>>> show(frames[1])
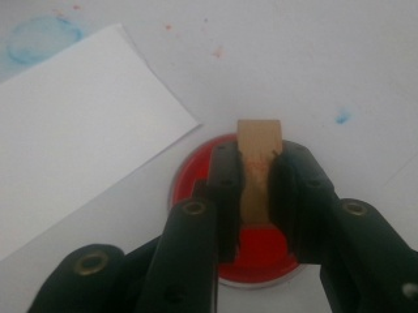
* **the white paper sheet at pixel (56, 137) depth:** 17 centimetres
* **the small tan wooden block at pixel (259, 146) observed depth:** 10 centimetres
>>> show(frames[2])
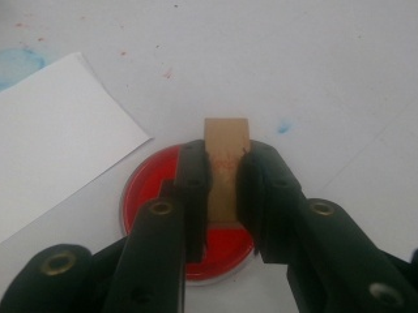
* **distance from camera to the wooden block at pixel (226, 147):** 11 centimetres
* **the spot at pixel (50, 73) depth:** 21 centimetres
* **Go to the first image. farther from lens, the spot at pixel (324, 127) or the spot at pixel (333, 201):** The spot at pixel (324, 127)
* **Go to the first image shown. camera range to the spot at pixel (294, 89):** 18 centimetres
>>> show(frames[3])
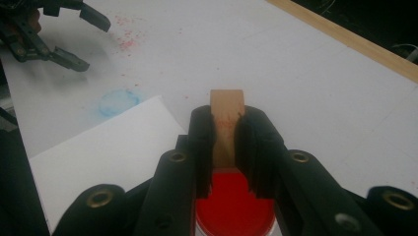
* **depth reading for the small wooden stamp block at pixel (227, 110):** 11 centimetres
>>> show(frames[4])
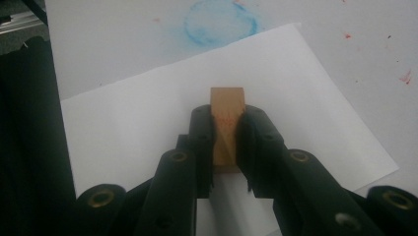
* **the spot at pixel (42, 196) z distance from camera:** 11 centimetres
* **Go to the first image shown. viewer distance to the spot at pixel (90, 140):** 17 centimetres
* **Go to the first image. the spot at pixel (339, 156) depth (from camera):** 16 centimetres
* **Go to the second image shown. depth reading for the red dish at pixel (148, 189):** 16 centimetres
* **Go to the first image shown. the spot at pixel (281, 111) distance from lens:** 18 centimetres
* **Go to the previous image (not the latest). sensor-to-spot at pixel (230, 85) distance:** 30 centimetres
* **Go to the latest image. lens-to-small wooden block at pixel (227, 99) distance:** 10 centimetres
